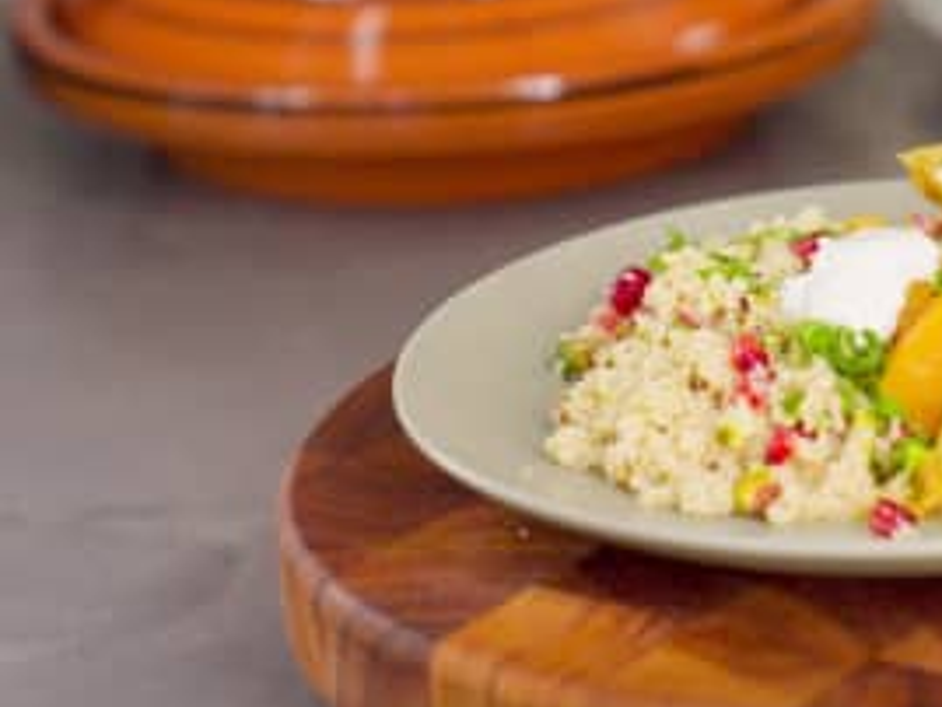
1. How long is the dollop of yogurt (meters)?
Roughly 0.04 m at its longest.
2. Give the depth of the dinner plate at (551, 288) relative to the camera. (in meters)
It's about 1.27 m away.
3. Tell me the distance from the viewpoint to the dollop of yogurt. (in meters)
Around 1.18 m.
